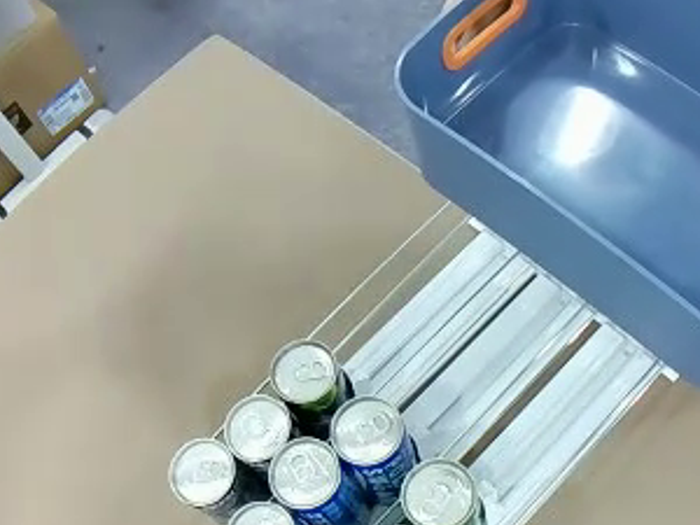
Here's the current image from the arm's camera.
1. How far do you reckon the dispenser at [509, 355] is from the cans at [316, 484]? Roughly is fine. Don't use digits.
twenty-four centimetres
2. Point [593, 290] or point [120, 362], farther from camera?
point [120, 362]
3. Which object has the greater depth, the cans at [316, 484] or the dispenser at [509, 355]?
the dispenser
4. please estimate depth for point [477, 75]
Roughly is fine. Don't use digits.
fifty-five centimetres
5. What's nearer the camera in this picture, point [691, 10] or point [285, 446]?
point [691, 10]
